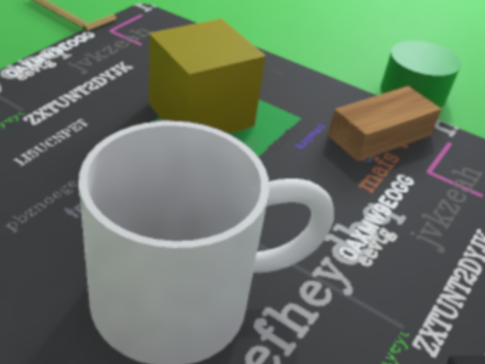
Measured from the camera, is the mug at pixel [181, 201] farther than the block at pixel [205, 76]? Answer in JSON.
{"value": false}
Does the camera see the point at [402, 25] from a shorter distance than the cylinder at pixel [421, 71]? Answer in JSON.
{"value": false}
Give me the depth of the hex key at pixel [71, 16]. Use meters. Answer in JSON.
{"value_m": 0.480}
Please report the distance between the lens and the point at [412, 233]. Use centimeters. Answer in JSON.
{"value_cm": 34.3}
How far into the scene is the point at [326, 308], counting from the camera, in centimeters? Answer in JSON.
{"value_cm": 29.6}
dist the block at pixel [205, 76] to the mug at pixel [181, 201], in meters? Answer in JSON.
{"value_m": 0.092}
